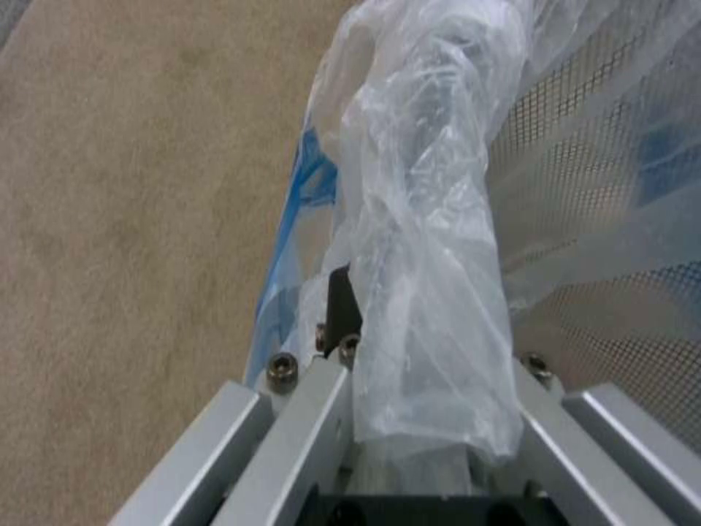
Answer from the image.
So how far away from us is point <178, 340> in this picture? No need to be exact. Reply in plain English. -> That's 45 cm.
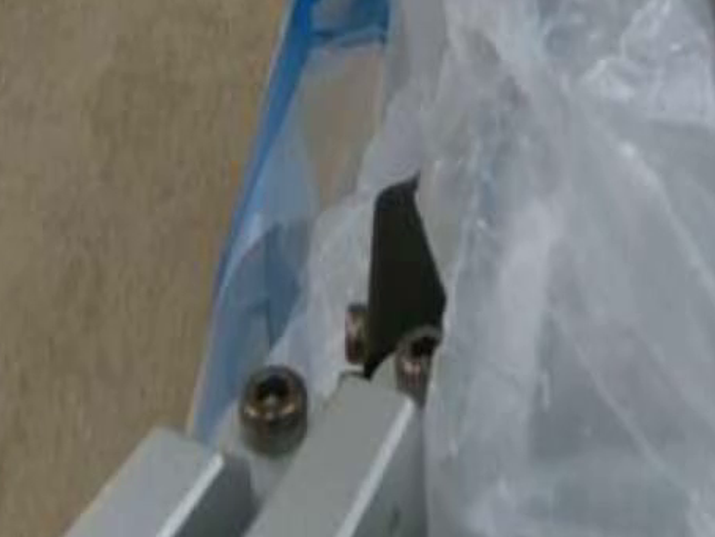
So how far away from us is point <161, 293> in this picture? No need to be exact. Reply in plain English. -> That's 47 cm.
